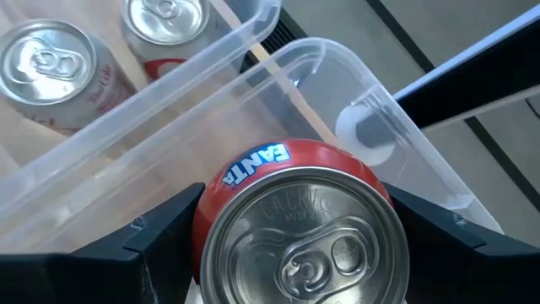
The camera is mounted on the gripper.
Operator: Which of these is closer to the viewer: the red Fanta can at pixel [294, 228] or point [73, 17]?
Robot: red Fanta can at pixel [294, 228]
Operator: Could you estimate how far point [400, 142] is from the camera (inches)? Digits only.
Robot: 6.7
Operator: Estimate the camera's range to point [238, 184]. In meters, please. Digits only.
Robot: 0.077
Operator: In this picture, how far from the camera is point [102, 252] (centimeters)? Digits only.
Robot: 5.8
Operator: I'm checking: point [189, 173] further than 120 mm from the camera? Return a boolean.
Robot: true
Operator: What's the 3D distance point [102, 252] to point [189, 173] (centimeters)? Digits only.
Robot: 23.1
